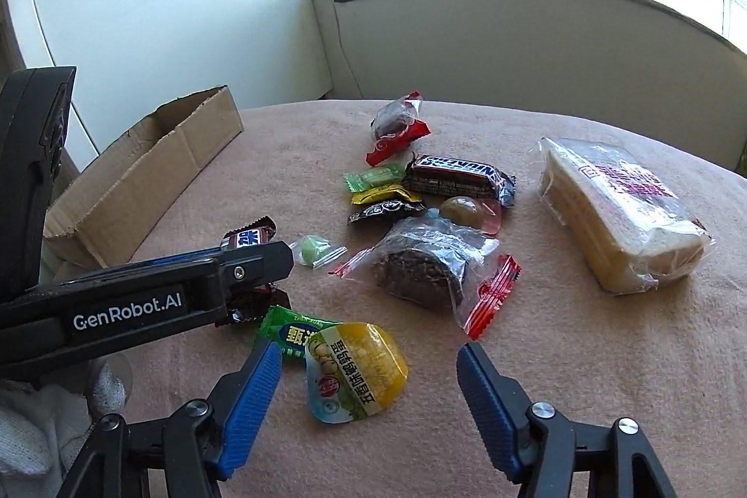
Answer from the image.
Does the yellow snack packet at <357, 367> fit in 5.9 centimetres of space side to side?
Yes.
